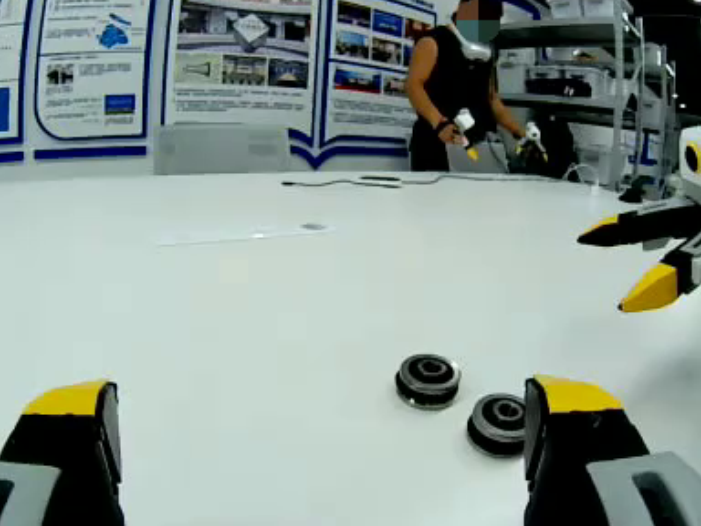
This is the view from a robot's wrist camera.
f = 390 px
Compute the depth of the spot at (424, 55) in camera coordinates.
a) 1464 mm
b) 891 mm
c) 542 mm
a
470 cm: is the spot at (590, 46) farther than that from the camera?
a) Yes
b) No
b
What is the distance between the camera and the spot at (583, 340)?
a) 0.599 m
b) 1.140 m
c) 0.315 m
c
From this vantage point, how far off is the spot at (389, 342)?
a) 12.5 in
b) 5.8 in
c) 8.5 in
a
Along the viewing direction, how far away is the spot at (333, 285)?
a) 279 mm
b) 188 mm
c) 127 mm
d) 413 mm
d
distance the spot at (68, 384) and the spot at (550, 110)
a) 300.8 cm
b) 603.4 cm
a
